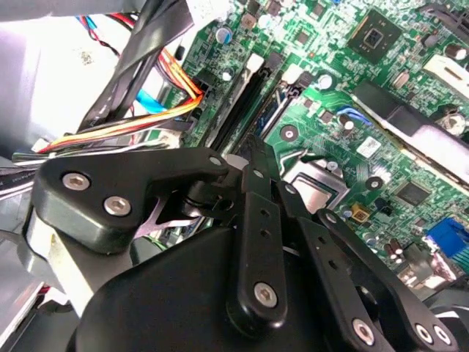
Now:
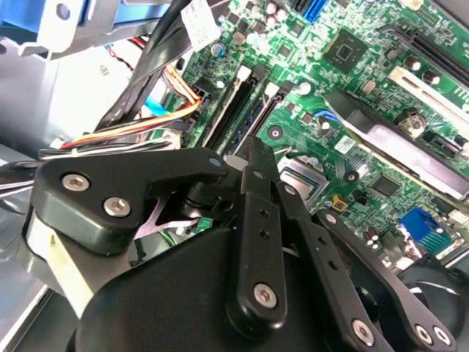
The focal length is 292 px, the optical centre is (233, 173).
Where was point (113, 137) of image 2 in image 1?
[100, 139]
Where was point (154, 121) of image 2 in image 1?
[148, 119]
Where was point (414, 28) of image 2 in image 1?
[460, 8]
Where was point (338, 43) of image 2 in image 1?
[366, 27]
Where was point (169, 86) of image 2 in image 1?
[166, 78]
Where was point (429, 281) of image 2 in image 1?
[467, 307]
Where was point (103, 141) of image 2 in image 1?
[88, 144]
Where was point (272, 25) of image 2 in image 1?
[289, 5]
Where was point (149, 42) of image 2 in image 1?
[139, 20]
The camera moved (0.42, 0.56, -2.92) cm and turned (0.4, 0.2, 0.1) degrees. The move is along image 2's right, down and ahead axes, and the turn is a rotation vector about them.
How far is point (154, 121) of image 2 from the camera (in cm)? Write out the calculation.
Same point in image 1: (148, 119)
Lens distortion: small
With the camera's turn undone = (148, 119) rotated by (-0.4, -0.2, -0.1) degrees = (147, 121)
Parallax in x = 147 - 154 = -7 px, too small to triangulate
Estimated depth: about 17.2 cm
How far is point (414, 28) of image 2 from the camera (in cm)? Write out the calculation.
Same point in image 1: (460, 8)
Lens distortion: small
With the camera's turn undone = (460, 8) rotated by (-0.4, -0.2, -0.1) degrees = (457, 11)
Parallax in x = 457 - 414 = 43 px
Pixels from centre = 457 - 233 = 224 px
Depth = (focal length * move right - pixels from centre * move ahead) / parallax = (292 * 0.42 - 224 * (-2.92)) / 43 = (122.64 - (-654.08)) / 43 = 776.72 / 43 = 18.1 cm
